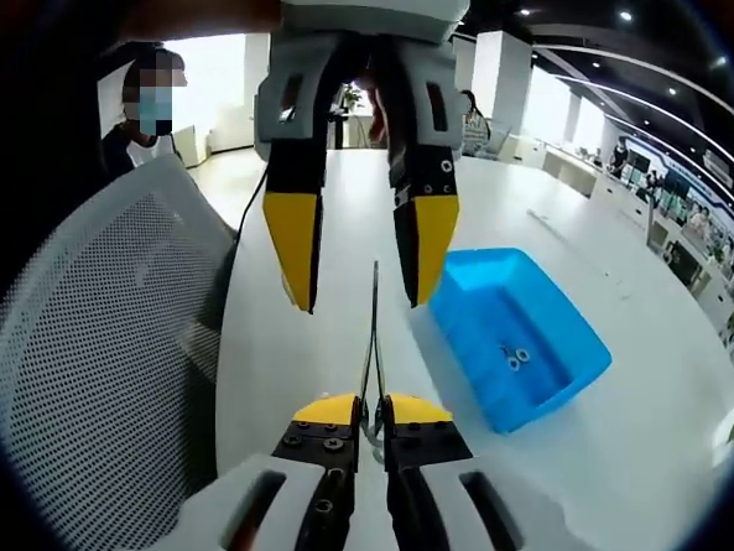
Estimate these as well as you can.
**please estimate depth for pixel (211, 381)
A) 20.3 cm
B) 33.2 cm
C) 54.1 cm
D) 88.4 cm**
A

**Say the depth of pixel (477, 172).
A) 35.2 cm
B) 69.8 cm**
B

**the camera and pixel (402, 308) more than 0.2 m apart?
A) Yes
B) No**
A

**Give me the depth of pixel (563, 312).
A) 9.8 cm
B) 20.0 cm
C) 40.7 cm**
B

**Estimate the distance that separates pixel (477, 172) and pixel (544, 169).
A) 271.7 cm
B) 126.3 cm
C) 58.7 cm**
A

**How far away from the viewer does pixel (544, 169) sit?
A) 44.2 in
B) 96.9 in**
B

